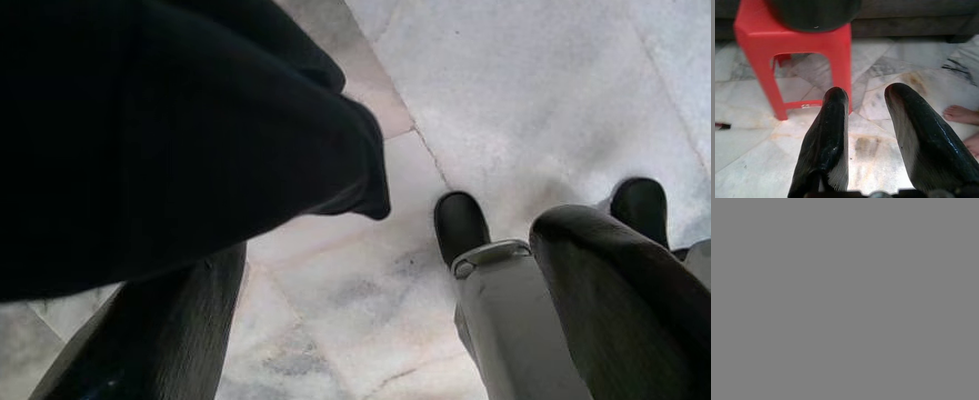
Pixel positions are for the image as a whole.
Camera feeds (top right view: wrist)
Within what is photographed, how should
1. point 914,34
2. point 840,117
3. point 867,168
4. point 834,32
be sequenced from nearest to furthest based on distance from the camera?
point 840,117, point 834,32, point 867,168, point 914,34

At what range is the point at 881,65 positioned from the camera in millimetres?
890

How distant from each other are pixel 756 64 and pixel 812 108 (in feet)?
1.181

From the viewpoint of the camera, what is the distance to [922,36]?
3.322 feet

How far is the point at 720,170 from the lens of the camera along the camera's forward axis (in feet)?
2.036

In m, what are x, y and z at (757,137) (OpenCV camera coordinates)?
(-0.370, 0.171, 0.681)

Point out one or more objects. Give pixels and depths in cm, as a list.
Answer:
- red stool (797, 43): 39.0 cm

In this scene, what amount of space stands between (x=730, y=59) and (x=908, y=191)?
1.044 metres

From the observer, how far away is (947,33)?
3.007 feet

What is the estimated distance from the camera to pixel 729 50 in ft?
2.895

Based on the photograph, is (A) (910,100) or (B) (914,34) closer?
(A) (910,100)

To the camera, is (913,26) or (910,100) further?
(913,26)

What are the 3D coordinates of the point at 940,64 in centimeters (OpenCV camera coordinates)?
(51.5, -17.3, 93.2)

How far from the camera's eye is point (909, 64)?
2.986ft

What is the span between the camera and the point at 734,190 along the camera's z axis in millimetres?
594

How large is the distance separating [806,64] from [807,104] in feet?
1.017

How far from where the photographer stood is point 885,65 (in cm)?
89.2

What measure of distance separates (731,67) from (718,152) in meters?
0.423
